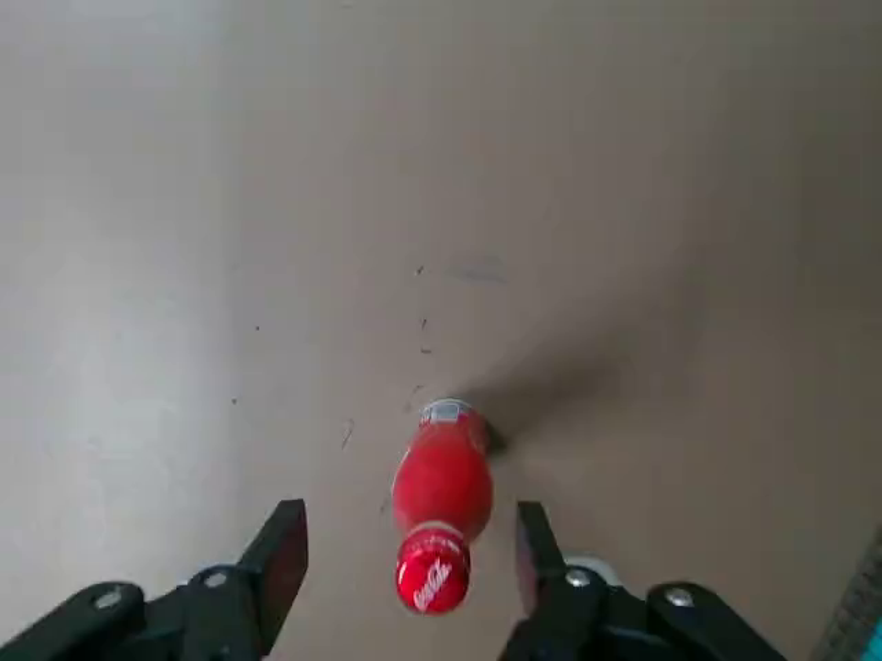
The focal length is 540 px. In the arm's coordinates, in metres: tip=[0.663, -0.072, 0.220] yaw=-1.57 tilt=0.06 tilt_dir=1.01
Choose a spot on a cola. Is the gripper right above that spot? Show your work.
Cola: pixel (441, 504)
Where the gripper would land: (447, 386)
Error right in the image ≈ 0.004 m
Error up in the image ≈ -0.024 m
Image right, in the arm's axes = (cos(yaw), sin(yaw)) = (cos(-1.57), sin(-1.57)) = (0.001, -1.000)
Image up, in the arm's axes = (-sin(yaw), cos(yaw)) = (1.000, 0.001)
Move = error right × image right + error up × image up = 0.004 × (0.001, -1.000) + (-0.024) × (1.000, 0.001) = (-0.024, -0.004) m
New position = tip + move = (0.663, -0.072) + (-0.024, -0.004) = (0.639, -0.076) m
Length of the move = √((-0.024)² + (-0.004)²) = 0.024 m
Lined up (within 0.02 m)? 0.024 ≥ 0.02, so no
